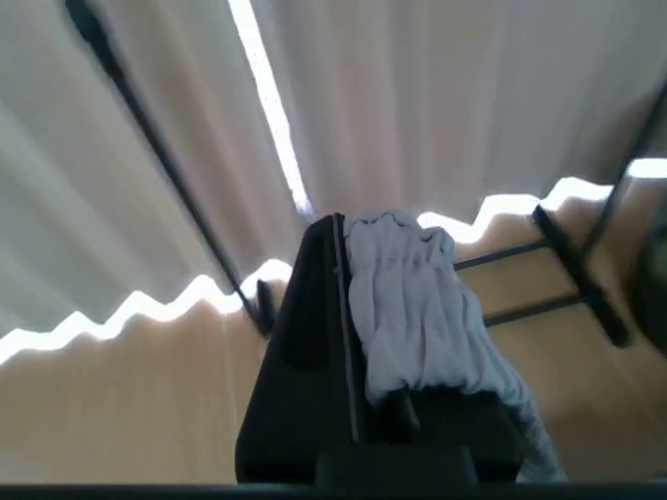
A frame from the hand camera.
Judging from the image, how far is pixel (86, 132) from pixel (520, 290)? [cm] Around 96 cm.
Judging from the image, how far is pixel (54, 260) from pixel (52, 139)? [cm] Around 35 cm.
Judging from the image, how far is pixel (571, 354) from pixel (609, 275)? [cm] Around 22 cm.
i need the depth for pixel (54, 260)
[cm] Depth: 97 cm.
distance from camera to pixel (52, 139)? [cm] Close to 73 cm.
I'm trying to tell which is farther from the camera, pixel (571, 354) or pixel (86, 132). Pixel (571, 354), I'd say.
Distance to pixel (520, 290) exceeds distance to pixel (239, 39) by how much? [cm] Close to 40 cm.
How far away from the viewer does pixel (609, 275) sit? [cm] It's about 105 cm away.
